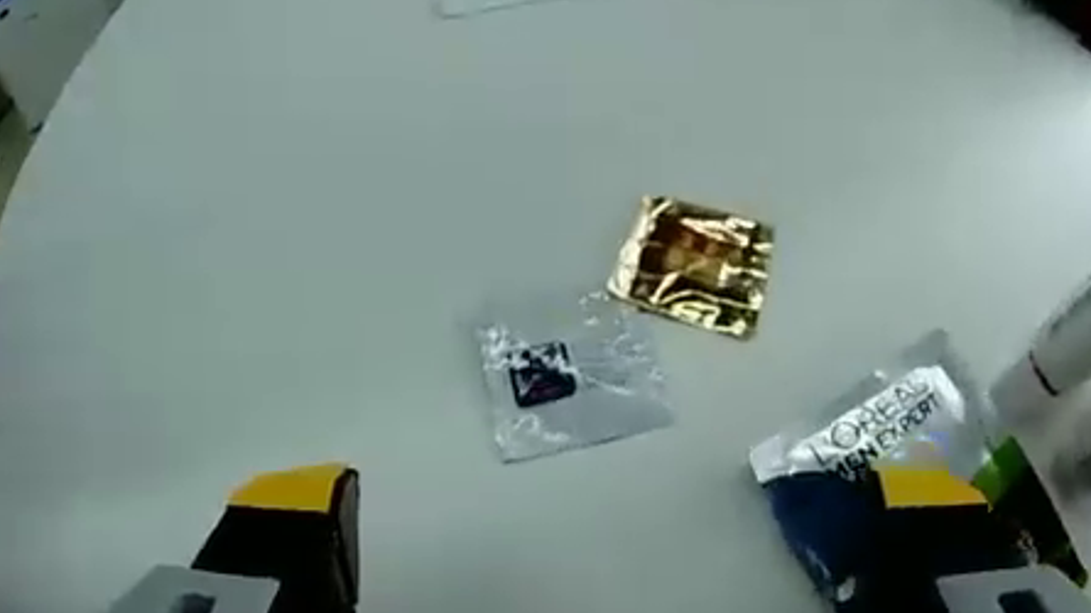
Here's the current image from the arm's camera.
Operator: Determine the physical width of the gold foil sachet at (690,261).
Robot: 6.4 cm
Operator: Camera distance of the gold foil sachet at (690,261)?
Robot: 22.1 cm
